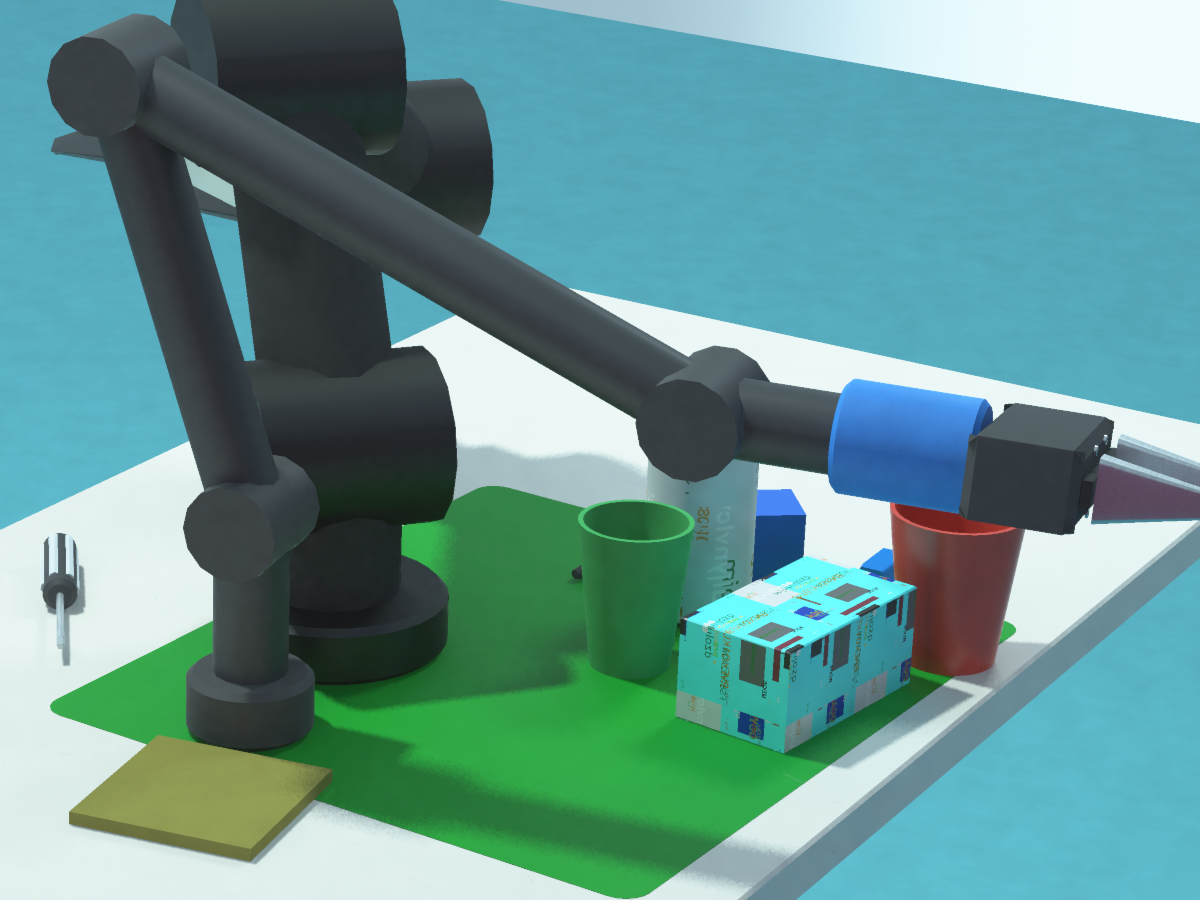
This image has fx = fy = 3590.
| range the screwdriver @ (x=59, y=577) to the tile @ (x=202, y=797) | 28 centimeters |
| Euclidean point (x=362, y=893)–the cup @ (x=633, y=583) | 31 centimeters |
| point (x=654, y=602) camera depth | 205 centimeters |
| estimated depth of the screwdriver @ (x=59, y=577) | 212 centimeters |
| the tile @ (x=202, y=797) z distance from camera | 188 centimeters |
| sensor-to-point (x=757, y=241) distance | 580 centimeters |
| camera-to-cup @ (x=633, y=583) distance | 204 centimeters |
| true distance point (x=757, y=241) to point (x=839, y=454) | 405 centimeters |
